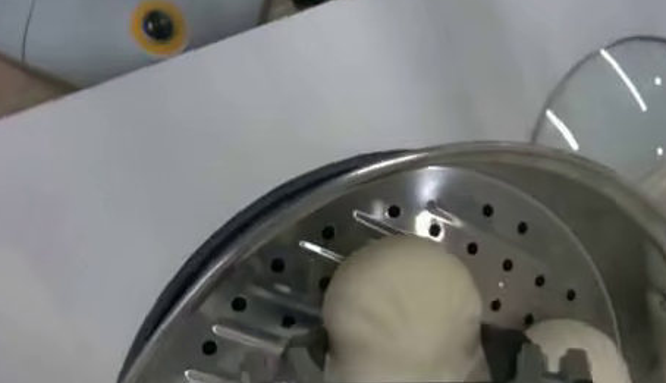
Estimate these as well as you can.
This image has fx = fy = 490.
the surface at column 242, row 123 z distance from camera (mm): 374
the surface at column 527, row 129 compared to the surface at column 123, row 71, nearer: surface at column 527, row 129
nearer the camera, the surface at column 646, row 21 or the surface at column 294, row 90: surface at column 294, row 90
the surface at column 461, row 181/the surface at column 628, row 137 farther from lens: surface at column 628, row 137
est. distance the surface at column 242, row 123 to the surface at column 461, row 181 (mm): 190
